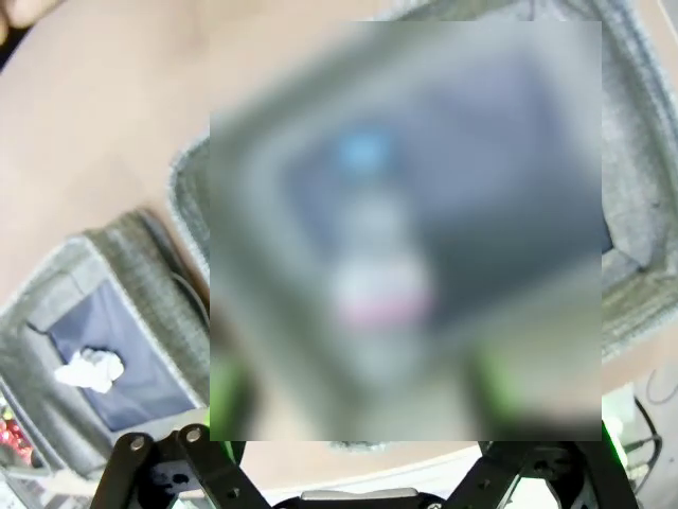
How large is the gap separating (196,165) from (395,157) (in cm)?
12.8

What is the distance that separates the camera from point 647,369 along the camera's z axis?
0.851ft

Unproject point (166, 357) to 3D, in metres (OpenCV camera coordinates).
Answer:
(-0.121, 0.067, 0.254)

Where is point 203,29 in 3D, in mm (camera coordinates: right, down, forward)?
(-105, -186, 256)

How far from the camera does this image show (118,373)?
36.2 centimetres

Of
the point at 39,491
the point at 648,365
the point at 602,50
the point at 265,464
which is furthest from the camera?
the point at 39,491

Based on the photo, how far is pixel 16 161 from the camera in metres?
0.333

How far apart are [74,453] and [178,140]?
39.3 centimetres

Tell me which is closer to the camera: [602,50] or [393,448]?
[602,50]

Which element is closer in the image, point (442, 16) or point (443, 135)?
point (442, 16)

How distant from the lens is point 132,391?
373 mm

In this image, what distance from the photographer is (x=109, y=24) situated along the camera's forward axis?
26.7 centimetres

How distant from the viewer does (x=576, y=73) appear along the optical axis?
206mm

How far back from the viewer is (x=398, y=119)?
0.242 metres

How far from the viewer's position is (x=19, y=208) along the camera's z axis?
1.147 ft

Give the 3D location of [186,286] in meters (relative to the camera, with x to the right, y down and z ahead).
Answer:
(-0.122, 0.019, 0.301)

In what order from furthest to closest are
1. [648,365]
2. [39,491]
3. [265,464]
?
1. [39,491]
2. [265,464]
3. [648,365]

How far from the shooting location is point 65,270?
1.018ft

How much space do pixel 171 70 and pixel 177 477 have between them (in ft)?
0.977

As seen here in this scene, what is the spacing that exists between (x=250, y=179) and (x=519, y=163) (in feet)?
0.614

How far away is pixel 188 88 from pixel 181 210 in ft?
0.431

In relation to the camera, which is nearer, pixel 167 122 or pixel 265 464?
pixel 167 122

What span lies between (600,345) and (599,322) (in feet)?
0.087
